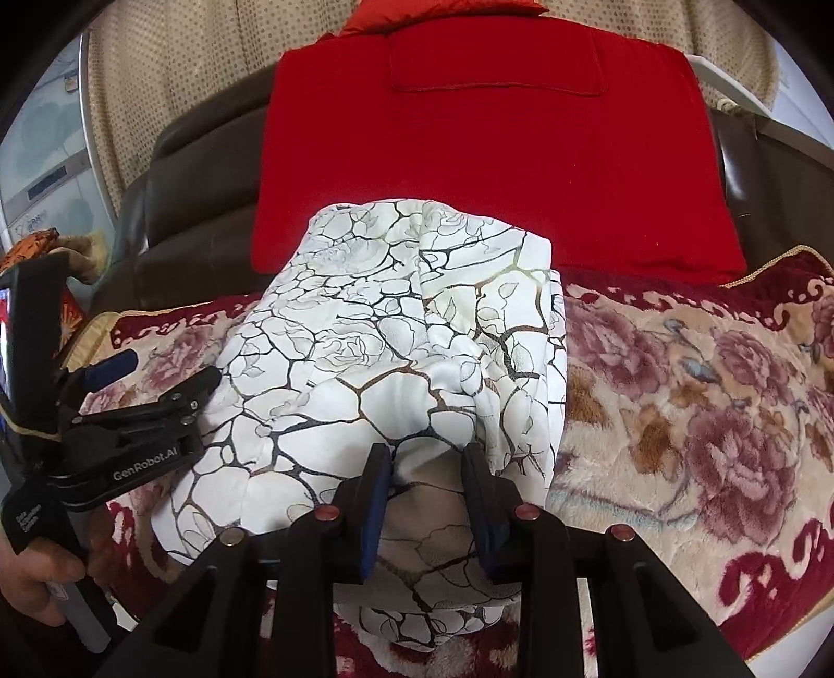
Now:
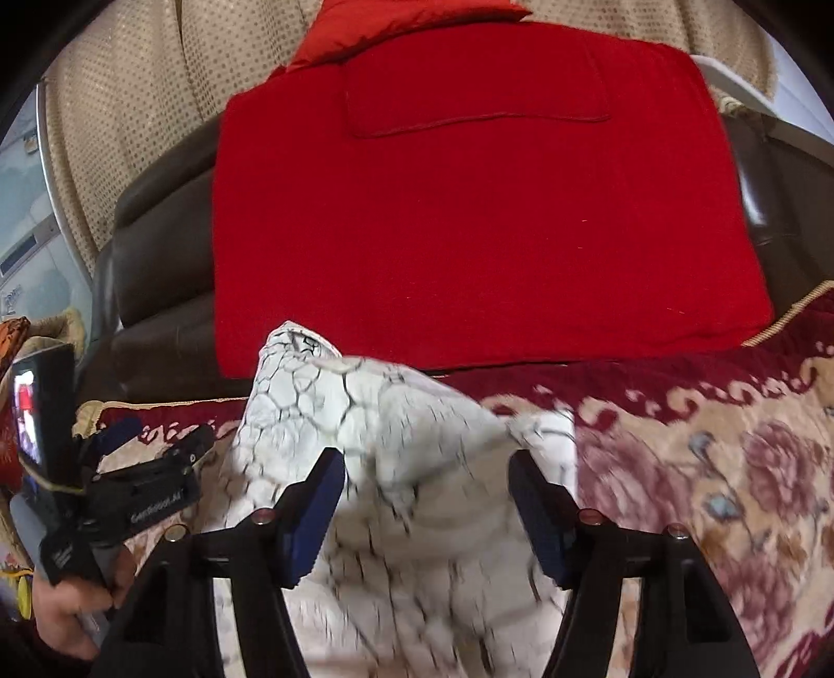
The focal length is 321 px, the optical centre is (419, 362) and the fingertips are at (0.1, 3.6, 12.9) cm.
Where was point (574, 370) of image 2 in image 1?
[562, 269]
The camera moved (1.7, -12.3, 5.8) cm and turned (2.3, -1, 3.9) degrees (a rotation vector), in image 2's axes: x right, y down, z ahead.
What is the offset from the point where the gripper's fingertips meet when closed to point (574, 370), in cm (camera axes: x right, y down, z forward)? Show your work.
Same point in image 1: (562, 269)
Lens distortion: too large to triangulate
Estimated depth ≈ 31.3 cm
Right of the camera ≈ 16.5 cm
Down from the camera ≈ 0.9 cm
From the fingertips = (right, down, depth) - fingertips = (16.5, 0.9, 31.3) - (0.1, 3.6, 12.9) = (16.4, -2.7, 18.4) cm
Between the fingers? no
